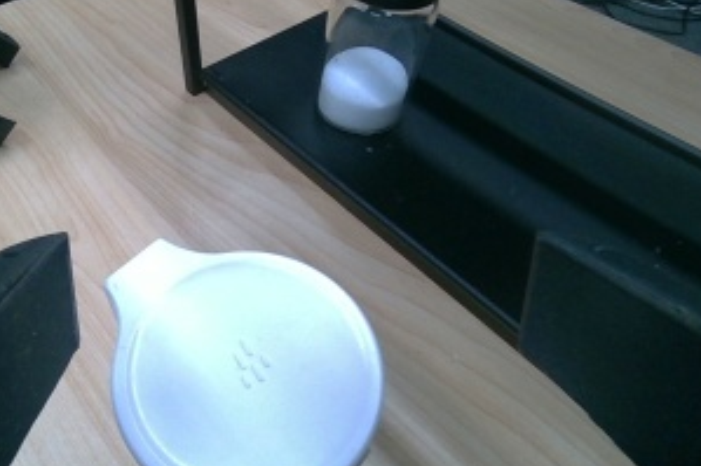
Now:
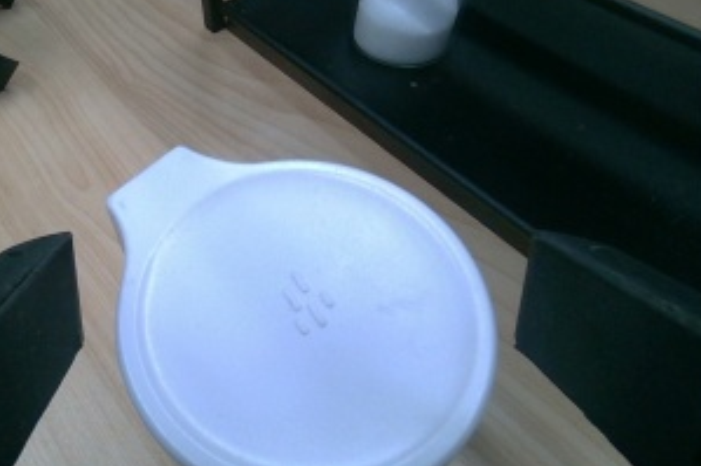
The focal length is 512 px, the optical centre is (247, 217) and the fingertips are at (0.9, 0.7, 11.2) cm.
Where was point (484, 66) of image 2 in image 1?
[431, 133]
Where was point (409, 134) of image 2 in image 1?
[363, 196]
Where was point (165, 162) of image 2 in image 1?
[148, 252]
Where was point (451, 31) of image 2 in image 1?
[402, 103]
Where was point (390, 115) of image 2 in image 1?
[347, 179]
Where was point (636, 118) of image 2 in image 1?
[560, 183]
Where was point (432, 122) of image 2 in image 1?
[384, 185]
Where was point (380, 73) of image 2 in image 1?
[341, 138]
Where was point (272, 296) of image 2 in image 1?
[226, 358]
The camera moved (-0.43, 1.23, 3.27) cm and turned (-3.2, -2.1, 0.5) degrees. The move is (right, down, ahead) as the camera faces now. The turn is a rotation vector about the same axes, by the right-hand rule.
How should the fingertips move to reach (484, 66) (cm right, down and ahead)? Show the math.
In image 1: (431, 133)
Lens distortion: small
Corrected for the turn = (431, 133) rotated by (3.2, 2.1, -0.5) degrees = (454, 100)
Shift in y = 100 - 66 = 34 px
Pixels from centre = 100 - 217 = -117 px
Depth = (focal length * move down - pixels from centre * move ahead) / shift = (512 * 1.23 - (-117) * 3.27) / 34 = (629.76 - (-382.59)) / 34 = 1012.35 / 34 = 29.8 cm
Right of the camera = (x - centre x) * depth / focal length = (484 - 247) * 29.8 / 512 = 13.8 cm
Down from the camera = (y - centre y) * depth / focal length = (66 - 217) * 29.8 / 512 = -8.8 cm
From the fingertips = (right, down, depth) - fingertips = (13.8, -8.8, 29.8) - (0.9, 0.7, 11.2) = (12.9, -9.5, 18.6) cm
If I closed now, would that point be between the fingertips? no
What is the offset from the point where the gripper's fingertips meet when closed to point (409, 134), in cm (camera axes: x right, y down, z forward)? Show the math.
In image 1: (363, 196)
Lens distortion: small
Corrected for the turn = (363, 196) rotated by (3.2, 2.1, -0.5) degrees = (383, 166)
Shift in y = 166 - 134 = 32 px
Pixels from centre = 166 - 217 = -51 px
Depth = (focal length * move down - pixels from centre * move ahead) / shift = (512 * 1.23 - (-51) * 3.27) / 32 = (629.76 - (-166.77)) / 32 = 796.53 / 32 = 24.9 cm
Right of the camera = (x - centre x) * depth / focal length = (409 - 247) * 24.9 / 512 = 7.9 cm
Down from the camera = (y - centre y) * depth / focal length = (134 - 217) * 24.9 / 512 = -4.0 cm
From the fingertips = (right, down, depth) - fingertips = (7.9, -4.0, 24.9) - (0.9, 0.7, 11.2) = (7.0, -4.7, 13.7) cm
If I closed now, would that point be between the fingertips? no
